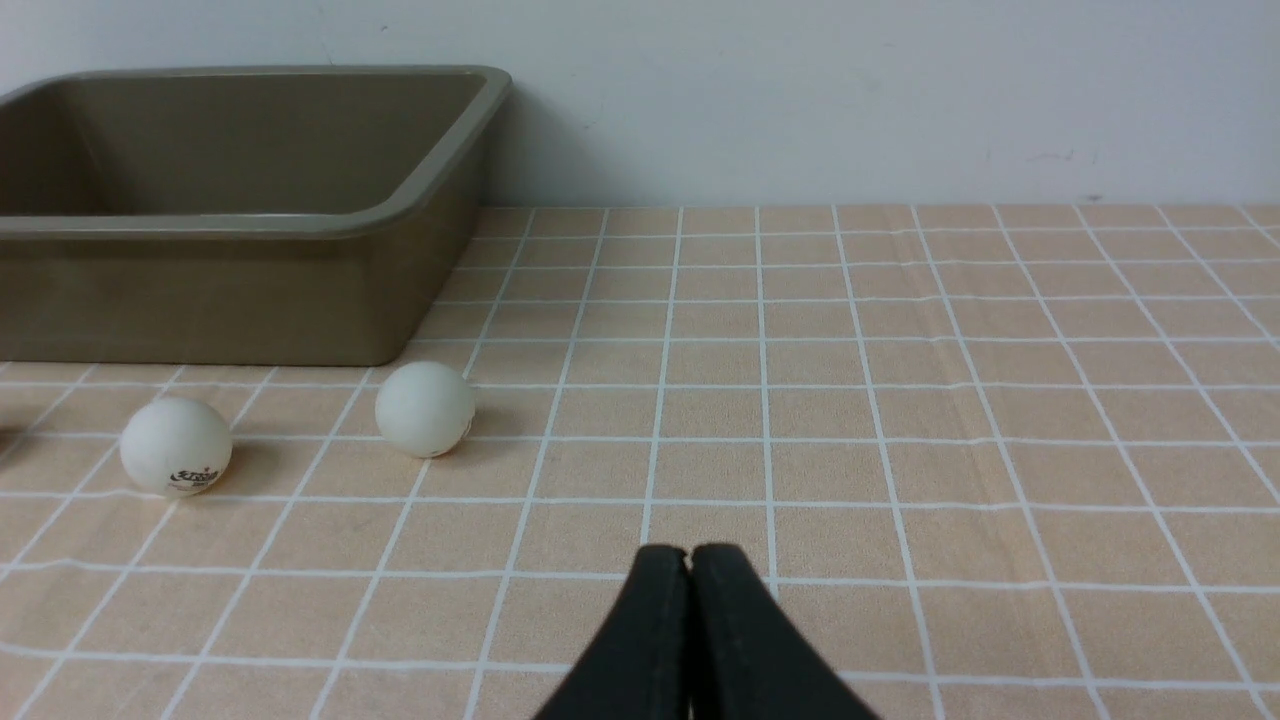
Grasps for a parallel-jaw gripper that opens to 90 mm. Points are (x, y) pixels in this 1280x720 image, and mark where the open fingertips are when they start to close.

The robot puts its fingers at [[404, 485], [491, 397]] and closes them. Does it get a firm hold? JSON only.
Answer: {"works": true}

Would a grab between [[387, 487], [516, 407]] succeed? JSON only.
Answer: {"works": true}

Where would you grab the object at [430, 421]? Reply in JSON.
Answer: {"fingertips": [[362, 469], [498, 402]]}

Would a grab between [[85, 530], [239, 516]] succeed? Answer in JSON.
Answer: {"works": false, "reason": "misses"}

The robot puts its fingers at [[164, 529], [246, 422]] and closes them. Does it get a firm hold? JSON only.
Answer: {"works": true}

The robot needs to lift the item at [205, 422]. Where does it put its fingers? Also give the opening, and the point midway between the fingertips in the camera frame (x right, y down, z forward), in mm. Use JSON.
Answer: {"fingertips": [[118, 475], [261, 463]], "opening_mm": 57, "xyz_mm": [-190, 38, 369]}

